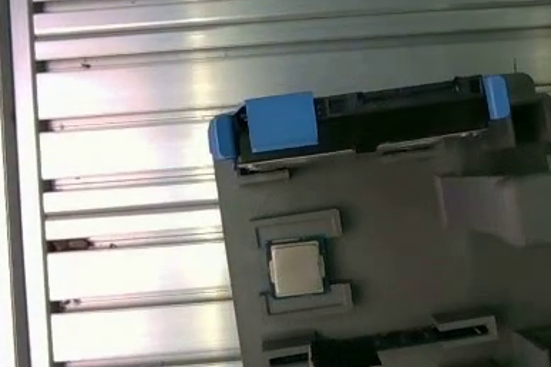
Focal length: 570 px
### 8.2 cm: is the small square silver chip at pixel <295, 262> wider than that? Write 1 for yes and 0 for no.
0

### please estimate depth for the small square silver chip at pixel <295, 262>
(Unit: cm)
approx. 35.2 cm

